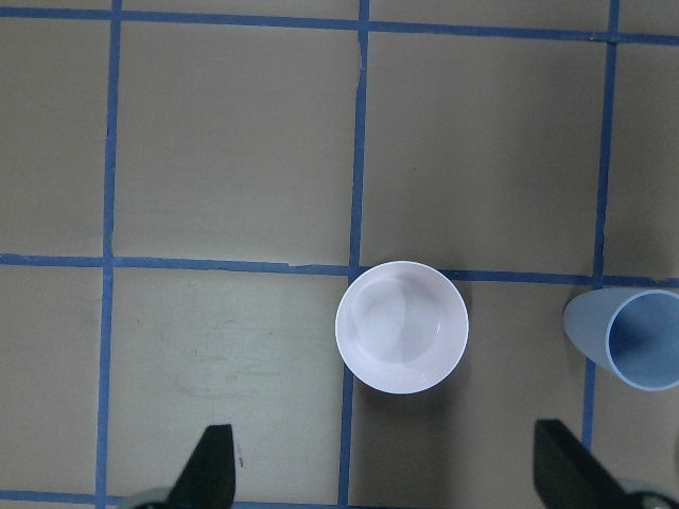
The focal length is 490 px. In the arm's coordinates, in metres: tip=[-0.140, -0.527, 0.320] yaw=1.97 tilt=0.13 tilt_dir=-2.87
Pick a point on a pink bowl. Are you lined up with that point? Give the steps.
Pink bowl: pixel (400, 328)
Going straight down, the gripper lands at: (352, 322)
Error right in the picture ≈ 0.046 m
Error up in the picture ≈ -0.006 m
Picture right, in the arm's axes = (cos(yaw), sin(yaw)) = (cos(1.97), sin(1.97)) = (-0.389, 0.921)
Picture up, in the arm's axes = (-sin(yaw), cos(yaw)) = (-0.921, -0.389)
Move = error right * picture right + error up * picture up = 0.046 * (-0.389, 0.921) + (-0.006) * (-0.921, -0.389) = (-0.012, 0.045) m
Goal = tip + move = (-0.140, -0.527) + (-0.012, 0.045) = (-0.152, -0.482) m
Distance to move = sqrt((-0.012)^2 + 0.045^2) = 0.047 m
Lined up (within 0.02 m)? 0.047 >= 0.02, so no
